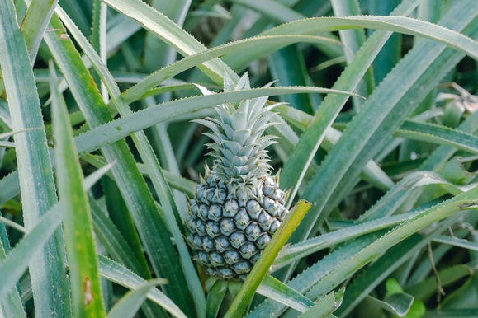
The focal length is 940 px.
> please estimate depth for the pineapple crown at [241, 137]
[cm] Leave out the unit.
99.4
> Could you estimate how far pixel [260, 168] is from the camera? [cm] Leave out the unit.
101.4
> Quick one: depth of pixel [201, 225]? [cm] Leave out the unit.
100.9
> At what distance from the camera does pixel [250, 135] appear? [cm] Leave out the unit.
99.7
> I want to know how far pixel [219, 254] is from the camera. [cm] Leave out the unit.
100.6
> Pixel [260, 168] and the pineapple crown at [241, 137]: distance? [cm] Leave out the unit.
4.5
